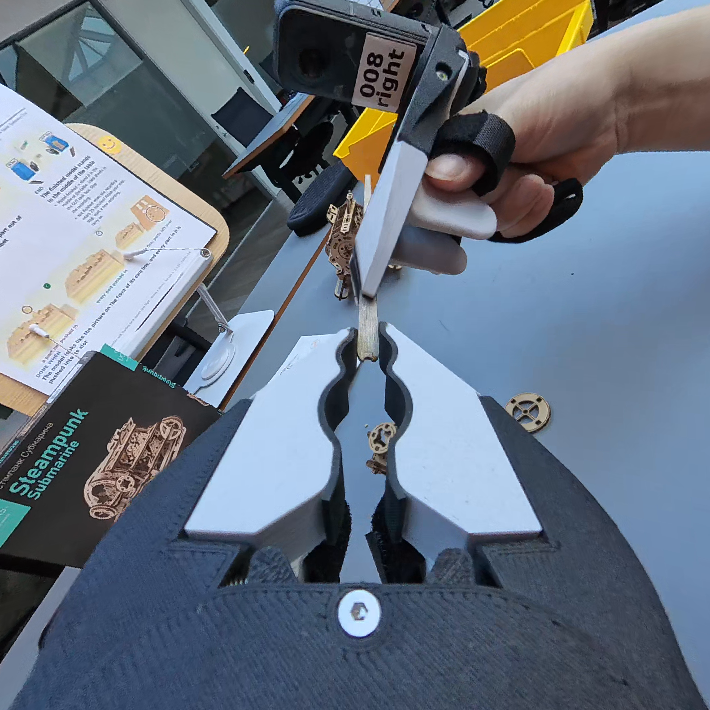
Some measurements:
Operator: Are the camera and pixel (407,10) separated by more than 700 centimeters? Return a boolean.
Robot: false
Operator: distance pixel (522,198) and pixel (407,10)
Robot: 406 centimeters
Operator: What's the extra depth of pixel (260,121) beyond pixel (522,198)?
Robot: 275 centimeters
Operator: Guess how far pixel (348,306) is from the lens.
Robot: 47 centimeters
